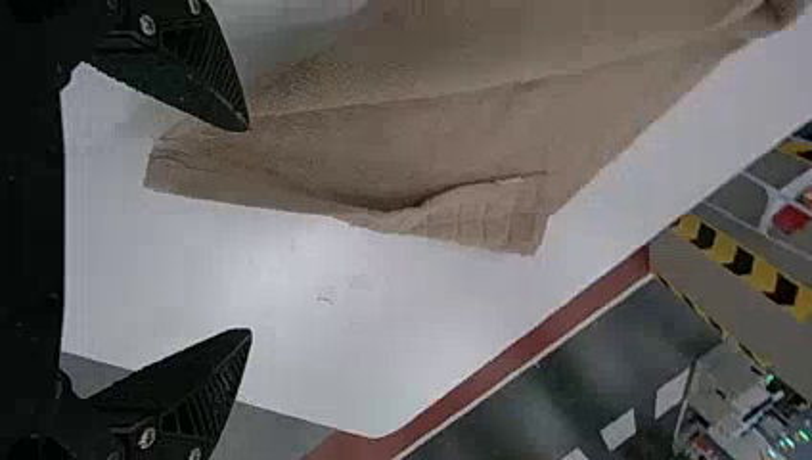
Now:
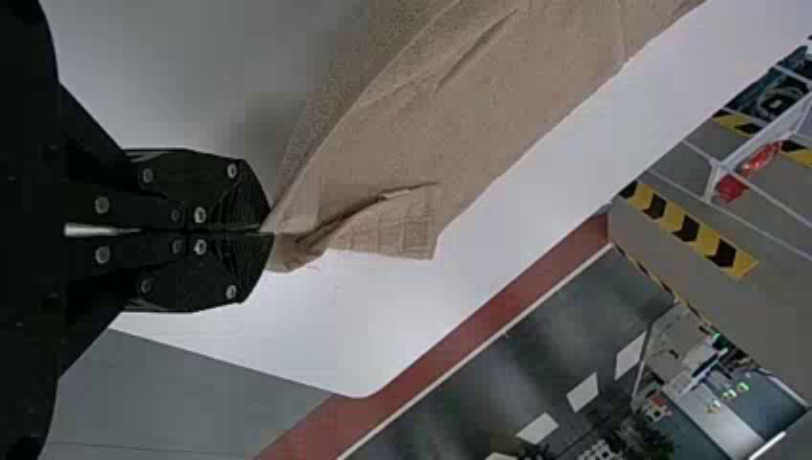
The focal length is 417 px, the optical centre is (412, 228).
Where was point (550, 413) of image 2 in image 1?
[583, 450]
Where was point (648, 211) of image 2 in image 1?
[695, 241]
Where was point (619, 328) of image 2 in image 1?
[659, 363]
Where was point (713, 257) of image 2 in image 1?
[771, 294]
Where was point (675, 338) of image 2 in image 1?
[722, 377]
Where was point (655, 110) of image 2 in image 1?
[719, 133]
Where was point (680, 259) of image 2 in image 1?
[733, 294]
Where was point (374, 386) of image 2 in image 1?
[393, 426]
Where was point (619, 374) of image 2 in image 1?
[659, 413]
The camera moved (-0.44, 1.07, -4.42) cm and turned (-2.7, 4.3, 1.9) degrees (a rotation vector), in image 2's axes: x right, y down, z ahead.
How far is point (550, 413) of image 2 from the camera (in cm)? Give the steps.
Match in image 1: (583, 450)
Lens distortion: small
Corrected for the turn = (583, 450) rotated by (2.7, -4.3, -1.9) degrees = (551, 415)
Shift in y = 415 - 413 = 2 px, too small to triangulate
Depth ≈ 621.7 cm
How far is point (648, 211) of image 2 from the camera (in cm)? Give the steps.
Match in image 1: (695, 241)
Lens distortion: small
Corrected for the turn = (695, 241) rotated by (2.7, -4.3, -1.9) degrees = (651, 213)
Shift in x = 651 - 648 = 3 px, too small to triangulate
Depth ≈ 219.9 cm
